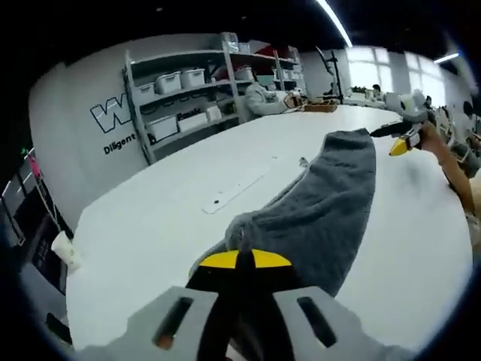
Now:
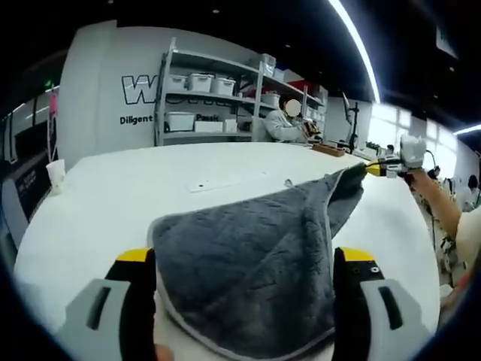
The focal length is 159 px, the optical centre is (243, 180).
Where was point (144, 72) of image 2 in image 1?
[110, 95]
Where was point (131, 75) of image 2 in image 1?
[98, 104]
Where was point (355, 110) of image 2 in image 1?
[333, 60]
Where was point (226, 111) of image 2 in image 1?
[205, 100]
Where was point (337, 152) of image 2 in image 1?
[331, 107]
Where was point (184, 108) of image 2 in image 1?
[162, 113]
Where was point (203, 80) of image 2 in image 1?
[171, 79]
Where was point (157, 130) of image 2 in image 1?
[144, 145]
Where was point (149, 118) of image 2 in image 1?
[131, 137]
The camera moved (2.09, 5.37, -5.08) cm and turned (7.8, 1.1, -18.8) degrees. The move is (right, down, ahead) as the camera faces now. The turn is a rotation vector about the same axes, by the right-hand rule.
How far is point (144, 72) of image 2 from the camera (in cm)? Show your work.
Match in image 1: (110, 95)
Lens distortion: too large to triangulate
Depth: about 161.3 cm
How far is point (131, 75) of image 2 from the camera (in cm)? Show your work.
Match in image 1: (98, 104)
Lens distortion: too large to triangulate
Depth: about 149.0 cm
